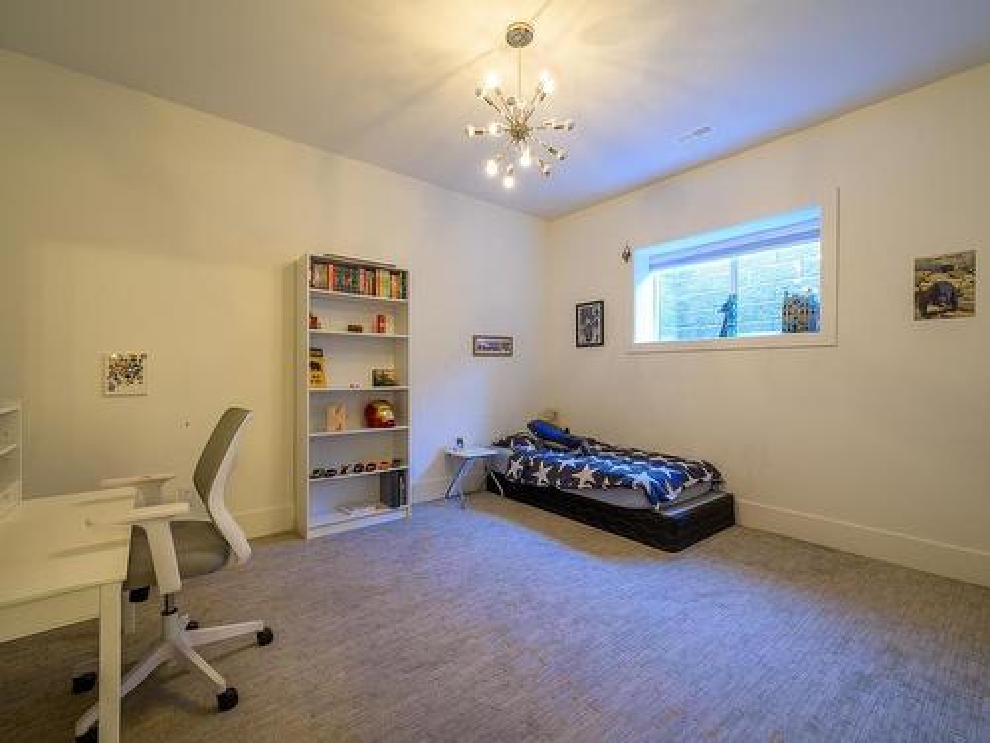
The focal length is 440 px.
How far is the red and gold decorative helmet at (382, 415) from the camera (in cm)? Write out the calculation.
Opposite edges: (364, 414), (396, 414)
Real size ≈ 25.6 cm
Apparent size = 396 − 364 = 32 px
Depth = focal length × real size ÷ apparent size = 440 × 25.6 ÷ 32 = 352.0 cm
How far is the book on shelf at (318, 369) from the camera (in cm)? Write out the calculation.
Opposite edges: (316, 346), (317, 388)
Real size ≈ 30.4 cm
Apparent size = √((317 − 316)² + (388 − 346)²) = 42 px
Depth = focal length × real size ÷ apparent size = 440 × 30.4 ÷ 42 = 318.5 cm
